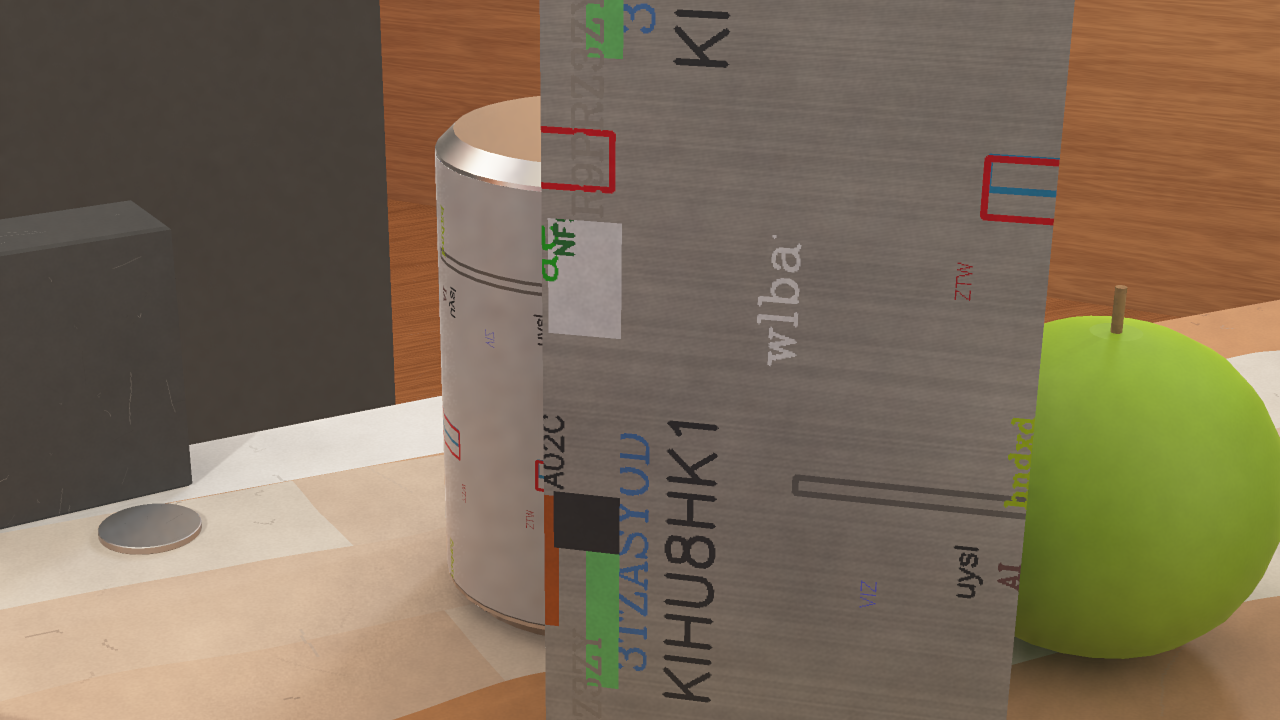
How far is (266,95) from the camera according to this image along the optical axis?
83.3cm

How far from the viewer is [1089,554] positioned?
374mm

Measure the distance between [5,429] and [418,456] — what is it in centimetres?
11.0

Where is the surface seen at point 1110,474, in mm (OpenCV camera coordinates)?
(95, 23, 372)

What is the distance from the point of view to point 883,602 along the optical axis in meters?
0.340

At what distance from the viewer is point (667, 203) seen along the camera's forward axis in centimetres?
32.2

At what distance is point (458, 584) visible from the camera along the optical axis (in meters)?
0.428

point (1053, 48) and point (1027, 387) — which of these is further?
point (1027, 387)

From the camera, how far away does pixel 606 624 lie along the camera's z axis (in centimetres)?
35.5

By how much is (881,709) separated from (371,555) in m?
0.154

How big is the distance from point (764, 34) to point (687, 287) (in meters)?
0.047

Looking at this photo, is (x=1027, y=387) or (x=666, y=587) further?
(x=666, y=587)

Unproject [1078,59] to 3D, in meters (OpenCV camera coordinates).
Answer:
(0.691, -0.473, 2.914)

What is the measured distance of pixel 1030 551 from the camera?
0.380 meters

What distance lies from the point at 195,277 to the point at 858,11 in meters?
0.591

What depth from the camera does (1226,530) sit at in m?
0.376

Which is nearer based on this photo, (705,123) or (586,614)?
(705,123)
